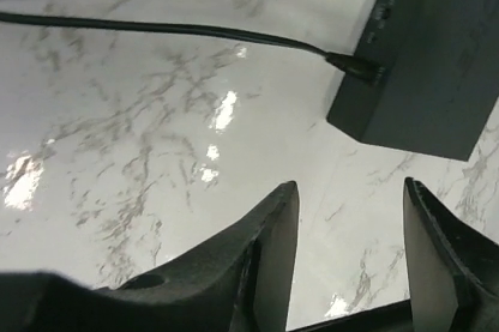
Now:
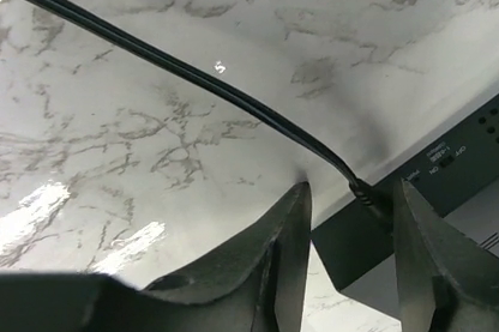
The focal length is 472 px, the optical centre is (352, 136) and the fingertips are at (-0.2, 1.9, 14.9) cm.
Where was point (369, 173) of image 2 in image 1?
[342, 47]
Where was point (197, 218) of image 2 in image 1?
[236, 136]
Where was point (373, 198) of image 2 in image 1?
[347, 62]
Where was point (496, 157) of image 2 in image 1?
out of view
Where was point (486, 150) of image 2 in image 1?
out of view
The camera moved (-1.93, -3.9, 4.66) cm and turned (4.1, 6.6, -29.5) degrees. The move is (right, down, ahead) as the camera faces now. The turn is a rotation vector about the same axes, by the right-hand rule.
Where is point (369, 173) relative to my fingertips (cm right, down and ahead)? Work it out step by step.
In image 1: (342, 47)
Lens distortion: small
Corrected for the turn = (342, 47) rotated by (-4.1, -6.6, 29.5) degrees = (327, 73)
Parallax in y = 73 − 173 = -100 px
Pixels from centre = 73 − 136 = -63 px
Depth = (focal length × move down − pixels from centre × move ahead) ÷ parallax = (472 × (-3.9) − (-63) × 4.66) ÷ (-100) = (-1840.8 − (-293.58)) ÷ (-100) = -1547.22 ÷ (-100) = 15.5 cm
Right of the camera = (x − centre x) × depth ÷ focal length = (369 − 352) × 15.5 ÷ 472 = 0.6 cm
Down from the camera = (y − centre y) × depth ÷ focal length = (173 − 136) × 15.5 ÷ 472 = 1.2 cm
Offset = (right, down, depth) − fingertips = (0.6, 1.2, 15.5) − (-0.2, 1.9, 14.9) = (0.8, -0.7, 0.6) cm
Between the fingers? maybe
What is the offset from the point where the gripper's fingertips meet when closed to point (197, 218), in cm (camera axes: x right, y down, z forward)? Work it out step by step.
In image 1: (236, 136)
Lens distortion: small
Corrected for the turn = (236, 136) rotated by (-4.1, -6.6, 29.5) degrees = (186, 96)
Parallax in y = 96 − 218 = -122 px
Pixels from centre = 96 − 136 = -40 px
Depth = (focal length × move down − pixels from centre × move ahead) ÷ parallax = (472 × (-3.9) − (-40) × 4.66) ÷ (-122) = (-1840.8 − (-186.4)) ÷ (-122) = -1654.4 ÷ (-122) = 13.6 cm
Right of the camera = (x − centre x) × depth ÷ focal length = (197 − 352) × 13.6 ÷ 472 = -4.5 cm
Down from the camera = (y − centre y) × depth ÷ focal length = (218 − 136) × 13.6 ÷ 472 = 2.4 cm
Offset = (right, down, depth) − fingertips = (-4.5, 2.4, 13.6) − (-0.2, 1.9, 14.9) = (-4.3, 0.5, -1.3) cm
Between the fingers? maybe
